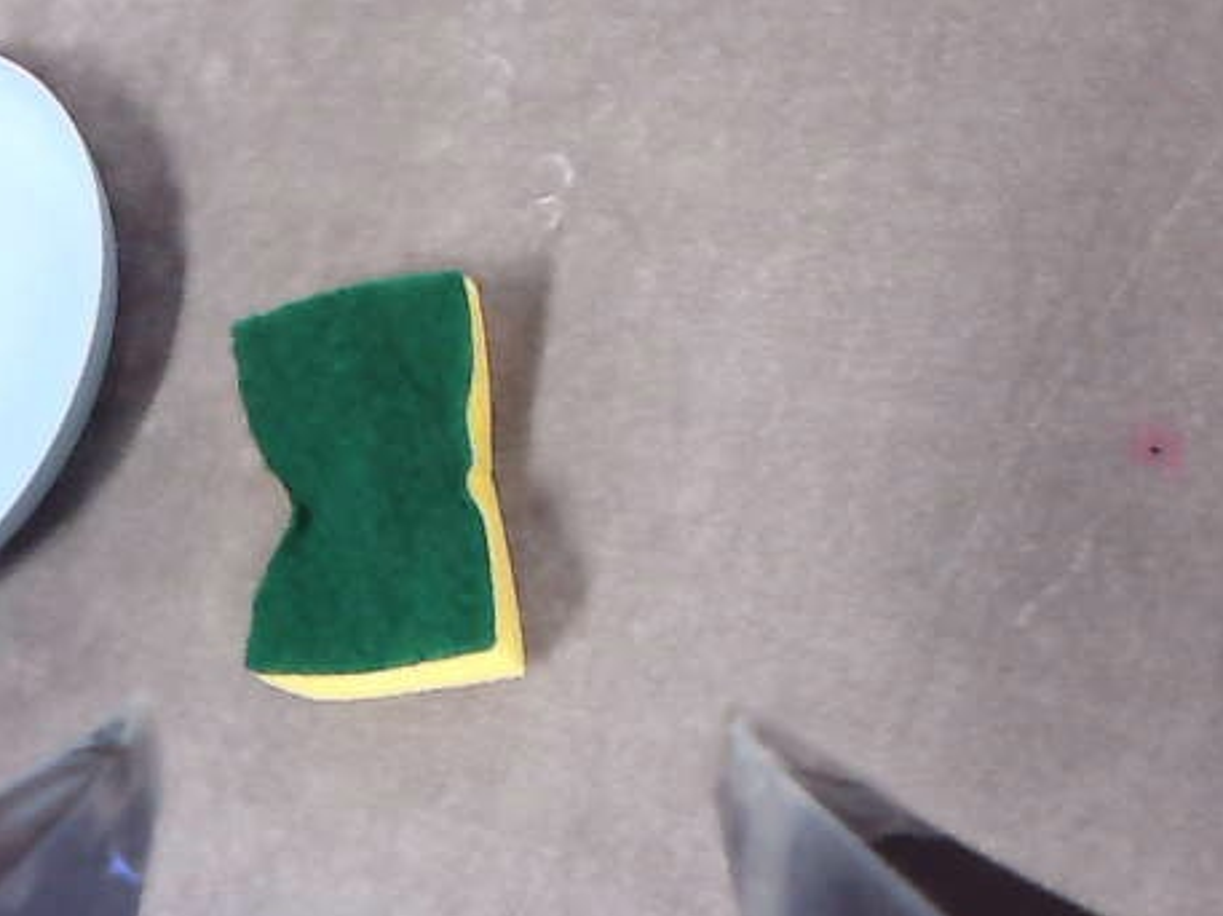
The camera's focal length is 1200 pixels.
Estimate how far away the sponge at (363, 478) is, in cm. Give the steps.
Physical size ≈ 10.3 cm
Edge pixels: (341, 289), (390, 696)
Size in pixels = √((390 - 341)² + (696 - 289)²) = 410 px
Depth = focal length × physical size / size in pixels = 1200 × 10.3 / 410 = 30.1 cm
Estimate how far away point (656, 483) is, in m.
0.30
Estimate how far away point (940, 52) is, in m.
0.30
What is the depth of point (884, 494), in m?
0.28
